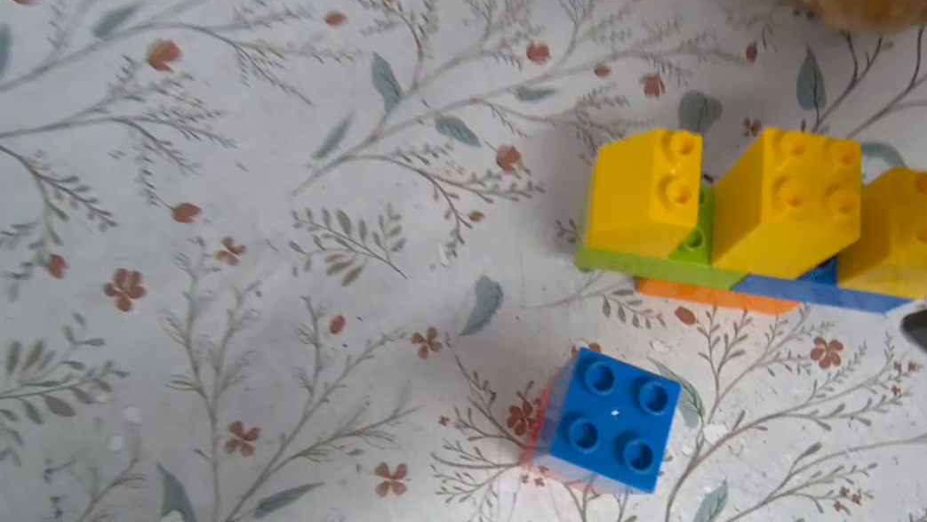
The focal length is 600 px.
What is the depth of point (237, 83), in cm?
26.8
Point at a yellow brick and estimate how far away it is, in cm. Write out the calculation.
Pixel: (789, 189)
Opposite edges: (783, 278), (792, 132)
Size in pixels = √((792 - 783)² + (278 - 132)²) = 146 px
Actual size ≈ 4.7 cm
Distance = focal length × actual size / size in pixels = 600 × 4.7 / 146 = 19.3 cm
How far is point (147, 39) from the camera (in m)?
0.272
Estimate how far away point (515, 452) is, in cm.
23.9
